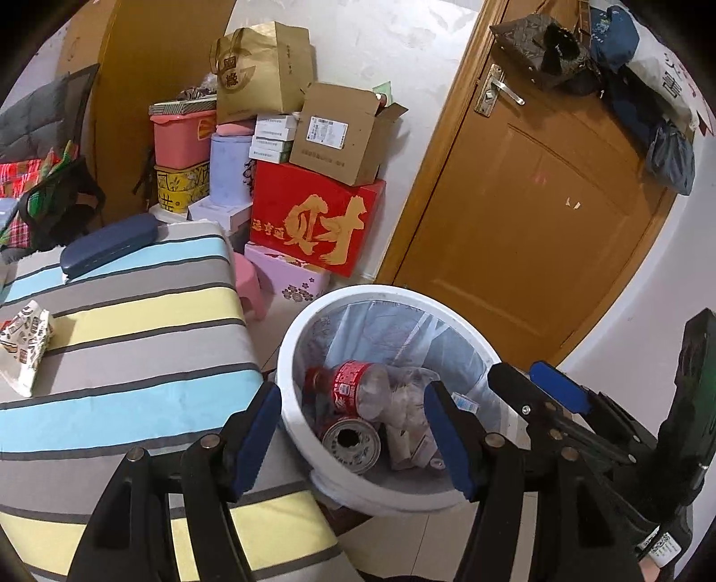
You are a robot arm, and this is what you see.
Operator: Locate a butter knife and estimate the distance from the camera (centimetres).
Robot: Butter knife not visible
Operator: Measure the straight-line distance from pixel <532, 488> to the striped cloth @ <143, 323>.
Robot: 28.5 centimetres
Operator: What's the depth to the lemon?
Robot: Not in this picture
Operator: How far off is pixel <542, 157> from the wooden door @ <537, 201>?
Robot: 14.2 centimetres
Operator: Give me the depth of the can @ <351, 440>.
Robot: 20.2 centimetres
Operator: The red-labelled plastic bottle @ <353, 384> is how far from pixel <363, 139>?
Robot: 59.2 centimetres
